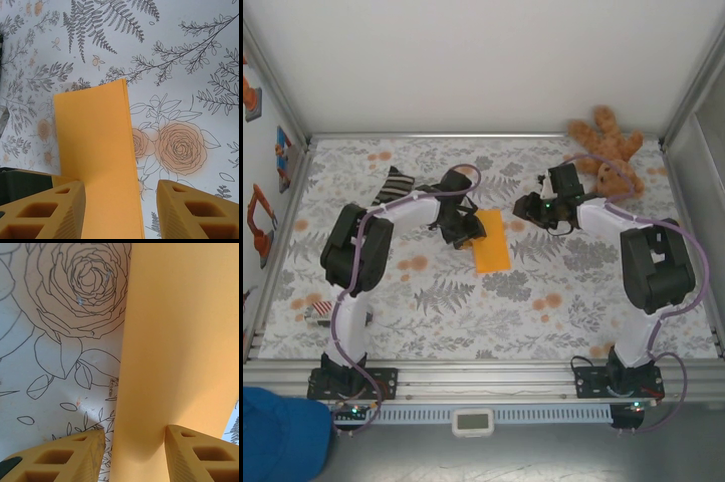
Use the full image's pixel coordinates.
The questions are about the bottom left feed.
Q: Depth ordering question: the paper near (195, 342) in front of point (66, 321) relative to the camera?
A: No
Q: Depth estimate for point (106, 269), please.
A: 6.2 centimetres
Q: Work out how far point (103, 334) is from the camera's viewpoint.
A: 7.1 centimetres
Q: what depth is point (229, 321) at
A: 9.2 centimetres
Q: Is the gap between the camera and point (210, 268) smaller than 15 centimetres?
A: Yes
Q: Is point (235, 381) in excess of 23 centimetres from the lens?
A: No
